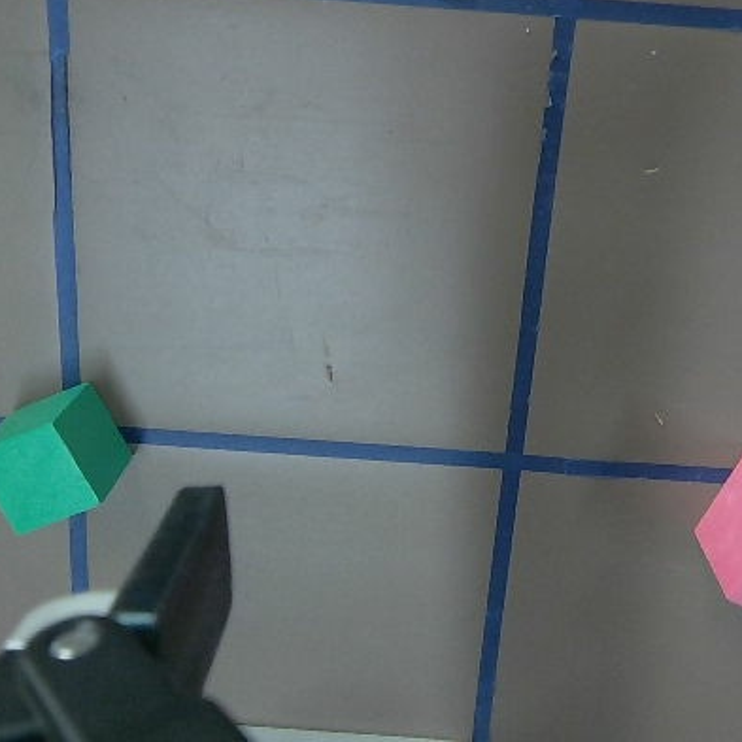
Taking x as the pixel column, increasing rightward, which object would argmin over x return: the pink cube at pixel column 725, row 533 or the green cube at pixel column 50, row 463? -> the green cube
Would pulling the pink cube at pixel column 725, row 533 toward the green cube at pixel column 50, row 463 mean dragging it to the left in the image? -> yes
